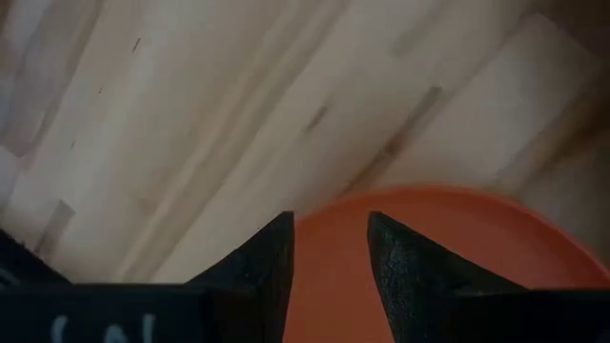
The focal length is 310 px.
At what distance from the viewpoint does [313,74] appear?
15.4 cm

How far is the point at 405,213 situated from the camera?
156 millimetres

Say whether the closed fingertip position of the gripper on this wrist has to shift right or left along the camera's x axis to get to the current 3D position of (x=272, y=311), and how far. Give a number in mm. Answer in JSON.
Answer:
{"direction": "left", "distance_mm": 18}

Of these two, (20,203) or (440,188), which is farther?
(20,203)

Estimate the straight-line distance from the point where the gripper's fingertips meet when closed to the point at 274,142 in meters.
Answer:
0.072

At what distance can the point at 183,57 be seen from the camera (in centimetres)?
16.0

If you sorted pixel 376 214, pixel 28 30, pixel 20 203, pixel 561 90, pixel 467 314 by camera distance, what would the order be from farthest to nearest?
pixel 20 203, pixel 28 30, pixel 561 90, pixel 376 214, pixel 467 314

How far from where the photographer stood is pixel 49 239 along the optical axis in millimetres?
199

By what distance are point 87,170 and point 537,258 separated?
0.250m

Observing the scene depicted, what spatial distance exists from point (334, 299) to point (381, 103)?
11.3cm

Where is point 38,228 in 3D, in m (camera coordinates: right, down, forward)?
(-0.174, 0.035, 0.198)

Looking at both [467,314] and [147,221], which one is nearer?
[467,314]

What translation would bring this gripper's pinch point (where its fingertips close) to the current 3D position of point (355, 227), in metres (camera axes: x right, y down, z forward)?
(0.016, 0.009, 0.056)

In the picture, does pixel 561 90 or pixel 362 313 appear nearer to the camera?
pixel 561 90

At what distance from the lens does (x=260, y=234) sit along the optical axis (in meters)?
0.084

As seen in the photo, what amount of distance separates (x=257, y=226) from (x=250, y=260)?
111 millimetres

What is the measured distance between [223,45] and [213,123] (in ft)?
0.132

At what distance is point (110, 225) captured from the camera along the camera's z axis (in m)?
0.191

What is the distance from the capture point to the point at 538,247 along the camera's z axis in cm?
14.7

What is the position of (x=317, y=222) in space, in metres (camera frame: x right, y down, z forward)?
(0.006, 0.026, 0.167)

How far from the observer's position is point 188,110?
0.166 metres

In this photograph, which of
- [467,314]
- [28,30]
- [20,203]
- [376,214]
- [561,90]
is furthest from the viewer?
[20,203]

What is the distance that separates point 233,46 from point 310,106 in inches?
1.94

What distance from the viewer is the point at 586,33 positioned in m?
0.133

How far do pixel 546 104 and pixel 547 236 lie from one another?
0.062 m

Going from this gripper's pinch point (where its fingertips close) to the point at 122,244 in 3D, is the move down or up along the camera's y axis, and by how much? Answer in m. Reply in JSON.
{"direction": "down", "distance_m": 0.025}

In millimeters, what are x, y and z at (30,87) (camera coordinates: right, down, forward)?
(-158, -50, 174)
